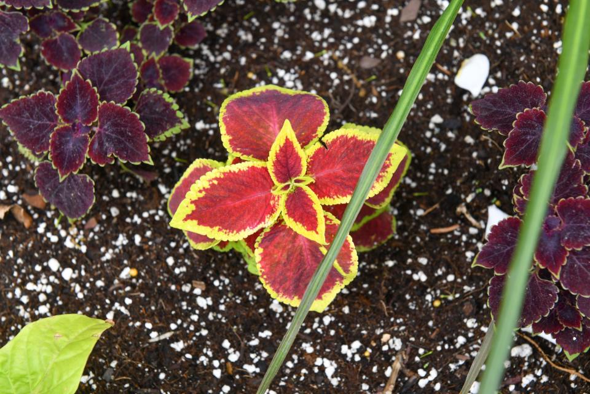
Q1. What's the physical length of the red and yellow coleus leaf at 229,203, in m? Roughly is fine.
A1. 0.06 m

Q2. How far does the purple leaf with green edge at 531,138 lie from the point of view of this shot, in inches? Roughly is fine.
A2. 22 in

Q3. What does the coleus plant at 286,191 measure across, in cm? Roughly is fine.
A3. 13 cm

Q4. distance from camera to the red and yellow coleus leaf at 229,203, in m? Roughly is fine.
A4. 0.54 m

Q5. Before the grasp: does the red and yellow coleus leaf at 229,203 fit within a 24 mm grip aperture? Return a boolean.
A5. false

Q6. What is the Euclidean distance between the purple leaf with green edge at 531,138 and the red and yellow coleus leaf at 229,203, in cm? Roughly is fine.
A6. 19 cm

